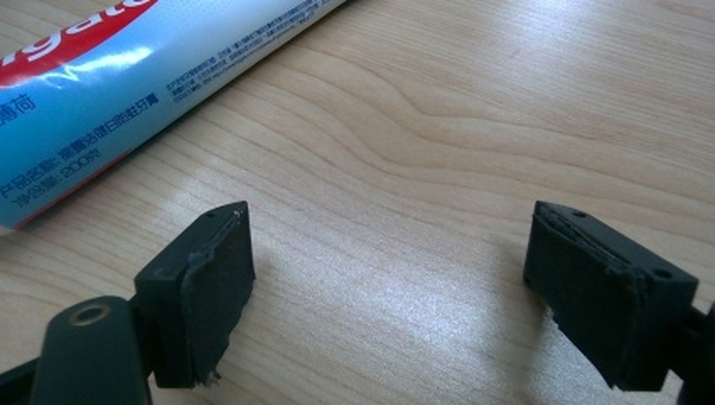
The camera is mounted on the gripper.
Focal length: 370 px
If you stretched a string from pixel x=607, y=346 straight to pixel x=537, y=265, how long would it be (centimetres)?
2.3 cm

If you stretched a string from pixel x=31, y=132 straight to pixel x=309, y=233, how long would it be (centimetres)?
7.7 cm

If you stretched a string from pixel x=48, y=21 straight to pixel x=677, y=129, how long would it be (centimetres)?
25.9 cm

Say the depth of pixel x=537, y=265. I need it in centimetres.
8.4 cm

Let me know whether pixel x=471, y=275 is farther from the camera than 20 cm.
No

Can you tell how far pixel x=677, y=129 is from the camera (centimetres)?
13.0 cm

